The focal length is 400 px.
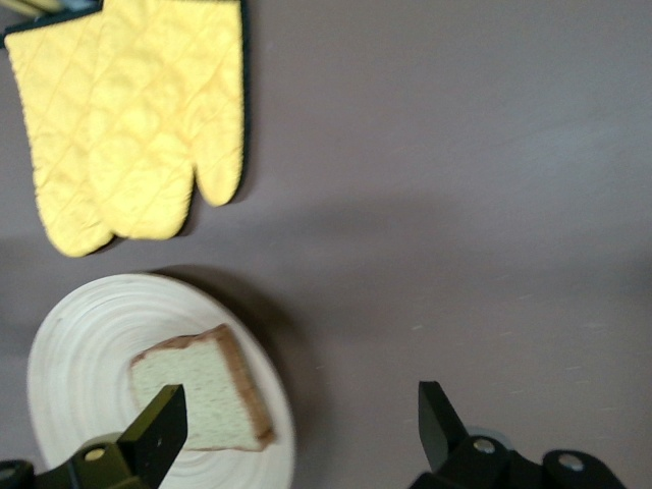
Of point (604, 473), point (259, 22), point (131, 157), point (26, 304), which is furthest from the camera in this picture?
point (26, 304)

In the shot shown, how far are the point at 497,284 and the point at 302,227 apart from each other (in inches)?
6.74

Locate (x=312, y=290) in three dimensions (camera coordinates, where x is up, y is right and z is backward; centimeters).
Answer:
(-4.1, -1.5, -36.2)

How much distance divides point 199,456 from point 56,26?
442mm

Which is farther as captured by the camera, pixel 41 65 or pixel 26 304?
pixel 26 304

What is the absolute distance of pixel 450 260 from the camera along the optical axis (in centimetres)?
32.2

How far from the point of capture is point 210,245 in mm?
386

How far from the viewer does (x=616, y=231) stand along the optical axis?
286 mm

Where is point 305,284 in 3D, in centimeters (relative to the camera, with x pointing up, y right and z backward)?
(-3.5, -2.1, -36.3)

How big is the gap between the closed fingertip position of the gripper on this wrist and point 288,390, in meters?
0.238

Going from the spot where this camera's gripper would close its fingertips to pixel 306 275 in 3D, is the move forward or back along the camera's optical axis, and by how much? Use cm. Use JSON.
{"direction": "forward", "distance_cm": 19.8}

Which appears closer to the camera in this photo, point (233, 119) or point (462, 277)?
point (462, 277)

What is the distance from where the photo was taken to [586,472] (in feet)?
0.299

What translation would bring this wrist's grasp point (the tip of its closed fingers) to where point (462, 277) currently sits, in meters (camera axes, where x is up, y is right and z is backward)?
(0.034, 0.120, -0.158)

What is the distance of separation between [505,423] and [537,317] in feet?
0.313

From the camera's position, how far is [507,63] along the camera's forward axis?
0.954 ft

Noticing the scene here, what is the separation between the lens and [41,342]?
414mm

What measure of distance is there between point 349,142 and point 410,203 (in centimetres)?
7.2

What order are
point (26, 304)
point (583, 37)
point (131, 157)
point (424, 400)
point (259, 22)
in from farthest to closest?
1. point (26, 304)
2. point (131, 157)
3. point (259, 22)
4. point (583, 37)
5. point (424, 400)

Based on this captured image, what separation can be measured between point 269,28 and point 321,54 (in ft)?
0.176

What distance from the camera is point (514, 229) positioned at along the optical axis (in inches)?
12.02

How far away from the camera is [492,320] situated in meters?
0.320

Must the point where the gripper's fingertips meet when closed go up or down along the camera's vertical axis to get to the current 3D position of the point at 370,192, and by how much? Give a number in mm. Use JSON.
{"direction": "up", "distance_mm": 105}

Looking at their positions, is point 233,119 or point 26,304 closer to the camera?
point 233,119

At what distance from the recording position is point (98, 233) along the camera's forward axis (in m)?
0.403

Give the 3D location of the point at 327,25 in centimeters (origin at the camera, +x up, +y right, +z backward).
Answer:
(18.2, -0.1, -32.4)

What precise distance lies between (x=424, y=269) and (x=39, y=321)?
1.469 ft
